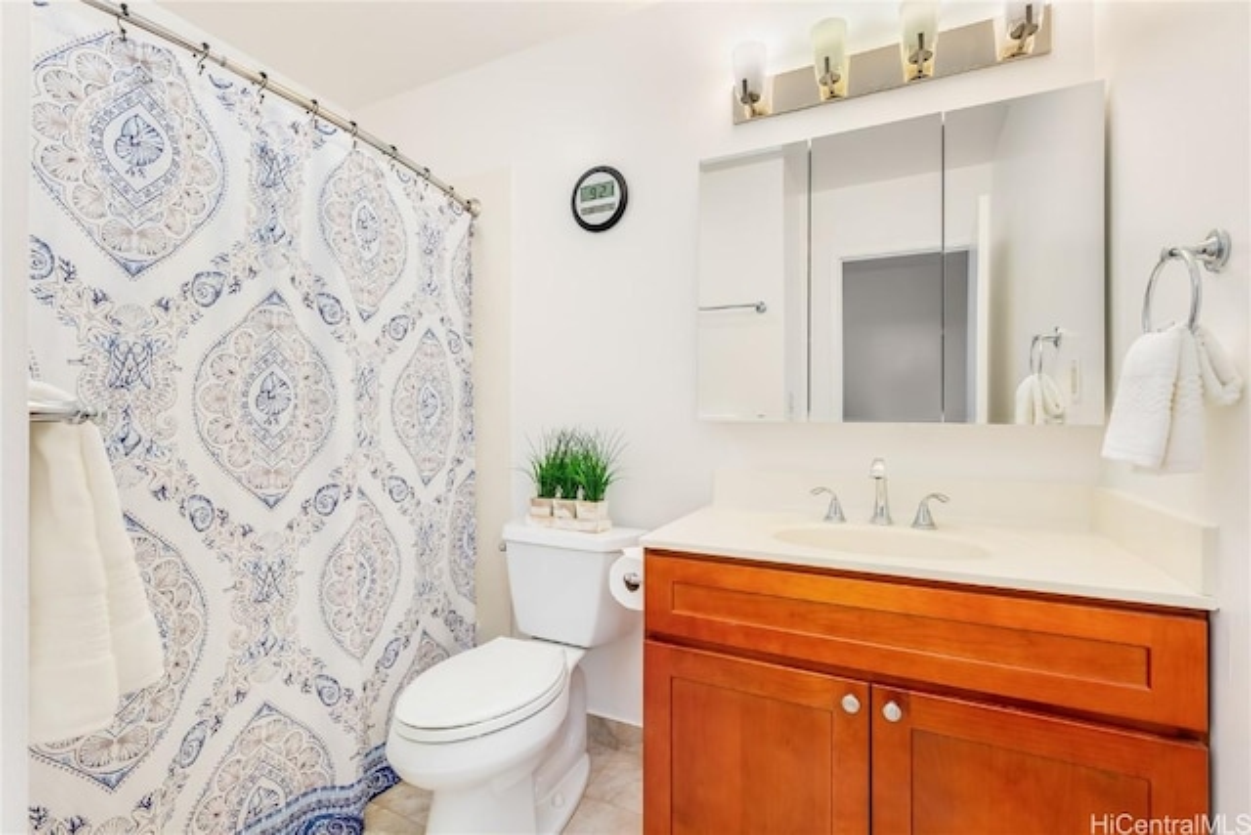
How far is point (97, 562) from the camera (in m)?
0.596
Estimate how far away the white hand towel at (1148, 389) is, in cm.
88.1
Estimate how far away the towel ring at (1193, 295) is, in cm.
86.8
